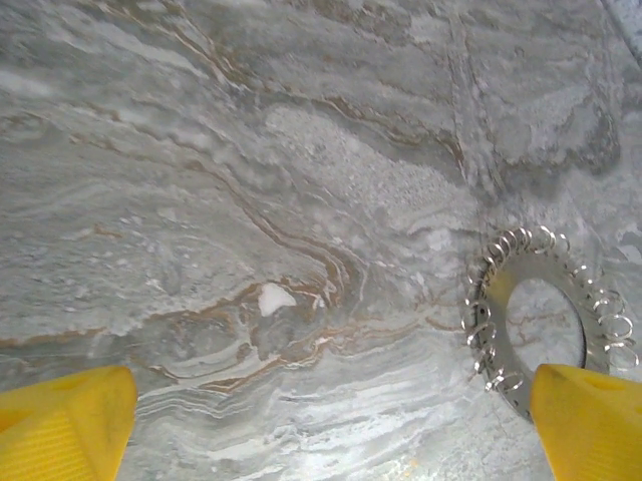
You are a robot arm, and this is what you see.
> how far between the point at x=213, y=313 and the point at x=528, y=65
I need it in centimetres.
40
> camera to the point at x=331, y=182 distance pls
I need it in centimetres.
27
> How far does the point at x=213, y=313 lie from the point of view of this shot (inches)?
8
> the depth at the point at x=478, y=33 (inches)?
15
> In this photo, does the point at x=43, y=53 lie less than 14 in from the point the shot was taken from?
Yes
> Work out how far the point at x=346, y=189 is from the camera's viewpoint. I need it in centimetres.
27
